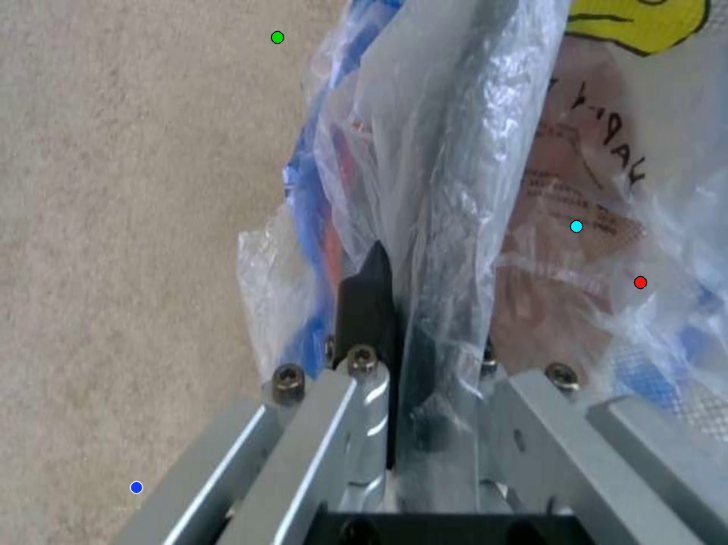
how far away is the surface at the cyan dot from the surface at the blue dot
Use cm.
45.1

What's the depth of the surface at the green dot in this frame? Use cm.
40.4

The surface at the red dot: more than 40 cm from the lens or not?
no

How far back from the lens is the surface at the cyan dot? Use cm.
20.9

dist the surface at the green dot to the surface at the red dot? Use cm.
37.5

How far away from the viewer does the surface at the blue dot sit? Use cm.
39.0

